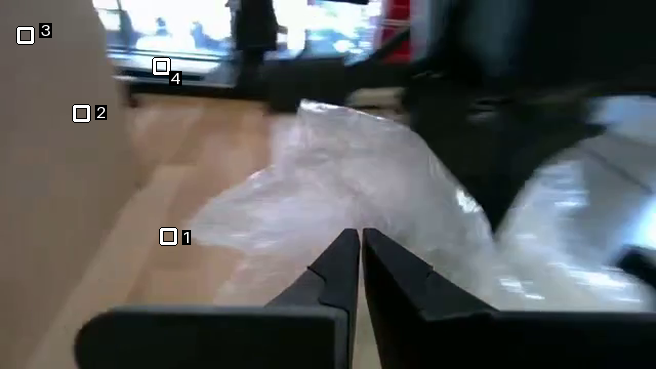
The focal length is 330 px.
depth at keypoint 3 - 19.0 centimetres
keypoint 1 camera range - 30.4 centimetres
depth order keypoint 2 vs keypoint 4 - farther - keypoint 4
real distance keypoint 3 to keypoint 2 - 6.6 centimetres
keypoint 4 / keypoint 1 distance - 45.1 centimetres
